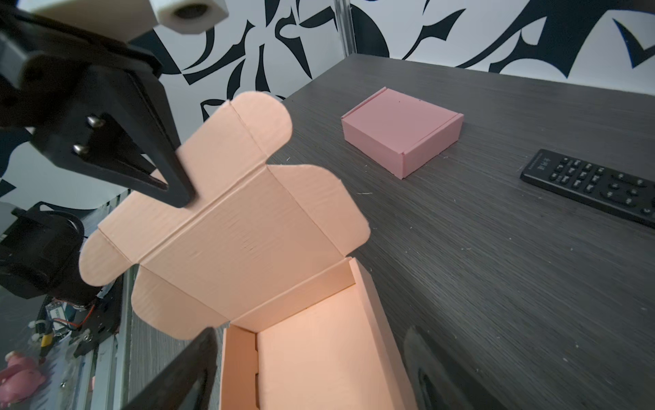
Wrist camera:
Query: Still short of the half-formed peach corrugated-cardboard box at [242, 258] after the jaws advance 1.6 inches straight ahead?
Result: Yes.
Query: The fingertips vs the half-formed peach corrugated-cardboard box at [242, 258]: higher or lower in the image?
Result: The fingertips are lower in the image.
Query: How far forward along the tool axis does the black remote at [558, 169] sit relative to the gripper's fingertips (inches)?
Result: 6.4 inches from the fingertips.
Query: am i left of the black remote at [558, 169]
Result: Yes.
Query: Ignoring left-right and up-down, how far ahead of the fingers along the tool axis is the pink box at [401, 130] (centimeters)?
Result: About 27.9 centimeters, forward only.
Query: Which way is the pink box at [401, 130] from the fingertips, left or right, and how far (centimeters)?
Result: 13.2 centimeters right or so.
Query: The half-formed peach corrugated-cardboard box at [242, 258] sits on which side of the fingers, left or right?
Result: Should be left.
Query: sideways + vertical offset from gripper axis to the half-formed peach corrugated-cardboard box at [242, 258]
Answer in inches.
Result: Shift 2.2 inches left and 1.2 inches down.
